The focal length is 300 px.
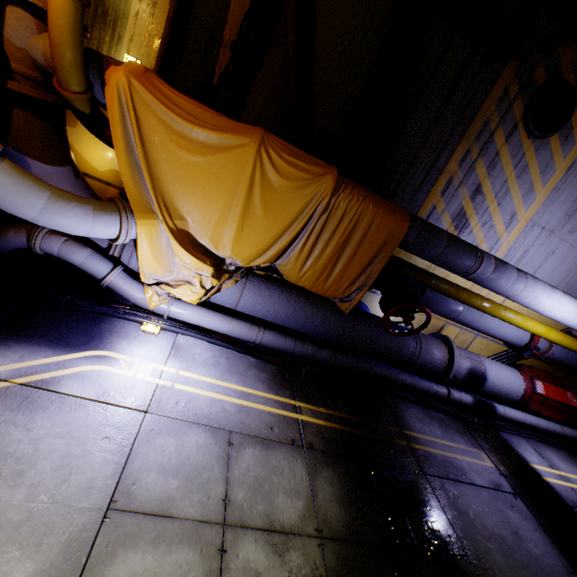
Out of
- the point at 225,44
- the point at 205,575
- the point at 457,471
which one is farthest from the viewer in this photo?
the point at 225,44

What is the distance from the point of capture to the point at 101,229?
2862 millimetres

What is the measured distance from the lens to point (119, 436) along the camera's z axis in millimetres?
2282

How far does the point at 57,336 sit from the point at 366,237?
3.59 meters

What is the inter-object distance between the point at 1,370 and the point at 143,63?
3.95 meters

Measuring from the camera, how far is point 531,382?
5.67m

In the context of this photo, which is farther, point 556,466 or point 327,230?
point 556,466

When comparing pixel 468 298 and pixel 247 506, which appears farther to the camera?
pixel 468 298

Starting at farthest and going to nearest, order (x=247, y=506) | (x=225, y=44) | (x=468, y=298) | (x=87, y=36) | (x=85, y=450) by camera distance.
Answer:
(x=468, y=298) > (x=225, y=44) > (x=87, y=36) > (x=247, y=506) > (x=85, y=450)

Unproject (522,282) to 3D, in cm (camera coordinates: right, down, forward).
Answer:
(359, -10, 459)

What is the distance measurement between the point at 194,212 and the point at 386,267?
275cm

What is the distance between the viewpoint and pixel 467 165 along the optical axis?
4945 mm

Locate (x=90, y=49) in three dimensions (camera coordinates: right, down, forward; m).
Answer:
(-1.99, -2.41, 2.99)

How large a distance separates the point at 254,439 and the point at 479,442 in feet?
12.0

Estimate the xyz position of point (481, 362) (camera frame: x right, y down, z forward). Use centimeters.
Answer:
(347, 133, 538)

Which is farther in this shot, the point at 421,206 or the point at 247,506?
the point at 421,206

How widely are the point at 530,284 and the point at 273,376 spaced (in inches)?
166

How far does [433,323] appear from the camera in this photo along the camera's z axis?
20.5ft

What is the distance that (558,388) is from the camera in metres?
5.88

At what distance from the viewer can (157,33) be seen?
12.5 feet

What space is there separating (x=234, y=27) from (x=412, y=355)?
5350mm

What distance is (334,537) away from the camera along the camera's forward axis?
2.33m

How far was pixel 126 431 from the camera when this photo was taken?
234 centimetres
